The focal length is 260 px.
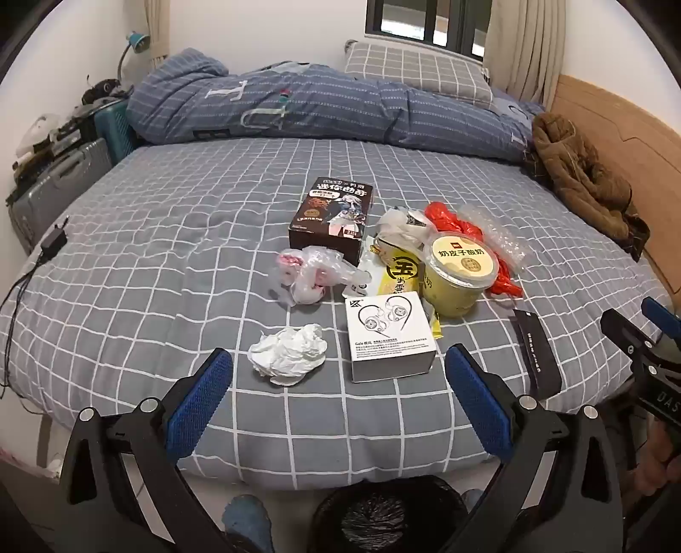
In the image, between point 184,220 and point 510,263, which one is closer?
point 510,263

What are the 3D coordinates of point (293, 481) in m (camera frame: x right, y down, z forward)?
(-0.038, 0.175, 0.175)

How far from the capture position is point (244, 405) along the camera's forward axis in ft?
0.64

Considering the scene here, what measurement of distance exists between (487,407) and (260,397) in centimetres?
18.5

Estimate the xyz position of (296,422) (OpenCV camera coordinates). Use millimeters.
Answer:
(-34, 118, 192)

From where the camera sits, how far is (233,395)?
0.650 ft

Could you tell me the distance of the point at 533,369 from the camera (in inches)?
8.56

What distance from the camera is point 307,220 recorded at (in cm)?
31.8

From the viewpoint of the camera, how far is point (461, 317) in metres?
0.27

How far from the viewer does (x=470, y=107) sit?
707 mm

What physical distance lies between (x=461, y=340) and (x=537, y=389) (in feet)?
0.37

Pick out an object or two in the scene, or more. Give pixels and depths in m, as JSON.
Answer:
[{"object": "bed", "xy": [170, 238], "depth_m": 0.343}]

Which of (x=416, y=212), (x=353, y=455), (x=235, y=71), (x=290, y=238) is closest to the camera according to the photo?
(x=353, y=455)

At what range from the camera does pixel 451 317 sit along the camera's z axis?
0.27 meters

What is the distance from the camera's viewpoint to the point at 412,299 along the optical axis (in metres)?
0.24

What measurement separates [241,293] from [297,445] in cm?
16.8

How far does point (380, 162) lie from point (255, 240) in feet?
1.53
